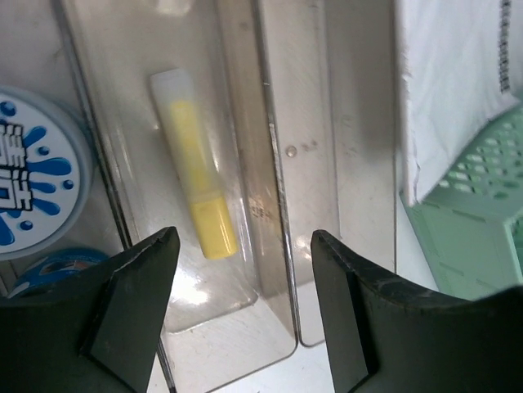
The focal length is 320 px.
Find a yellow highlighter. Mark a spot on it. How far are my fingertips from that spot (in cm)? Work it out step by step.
Where the fingertips would meet: pixel (243, 235), depth ≈ 14.9 cm
Yellow highlighter: pixel (194, 188), depth ≈ 20.4 cm
Forward = object depth − fingertip depth = 20.4 − 14.9 = 5.5 cm
Right of the fingertips ≈ -3.3 cm
Down from the fingertips ≈ -2.4 cm
Distance = √(forward² + right² + down²) = √(5.5² + (-3.3)² + (-2.4)²) = 6.8 cm
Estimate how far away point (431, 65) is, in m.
0.199
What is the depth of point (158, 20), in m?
0.182
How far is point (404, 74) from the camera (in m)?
0.177
